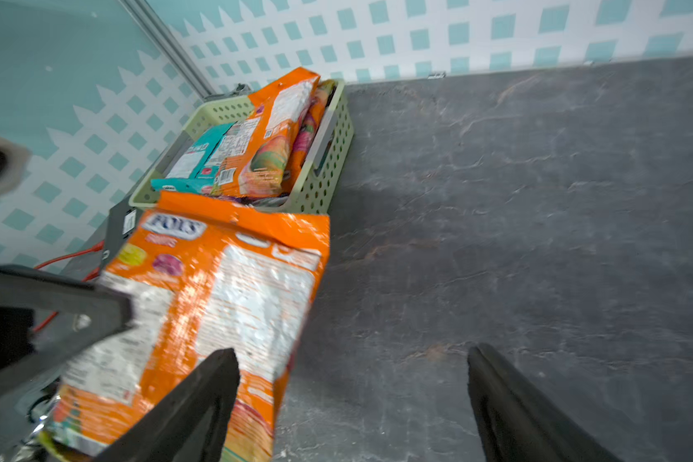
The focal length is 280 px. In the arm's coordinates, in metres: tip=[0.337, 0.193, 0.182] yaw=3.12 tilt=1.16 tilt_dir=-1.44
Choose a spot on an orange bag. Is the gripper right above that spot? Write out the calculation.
Orange bag: at (259, 151)
Going straight down, the gripper lands at: (424, 416)
Gap right in the picture ≈ -0.144 m
Gap up in the picture ≈ 0.240 m
Picture right, in the arm's axes = (cos(yaw), sin(yaw)) = (cos(3.12), sin(3.12)) = (-1.000, 0.022)
Picture up, in the arm's axes = (-sin(yaw), cos(yaw)) = (-0.022, -1.000)
Move = gap right × picture right + gap up × picture up = -0.144 × (-1.000, 0.022) + 0.240 × (-0.022, -1.000) = (0.139, -0.243) m
Target = tip + move = (0.337, 0.193) + (0.139, -0.243) = (0.476, -0.050) m
Length of the move = √(0.139² + (-0.243)²) = 0.280 m
Lined up (within 0.02 m)? 0.280 ≥ 0.02, so no
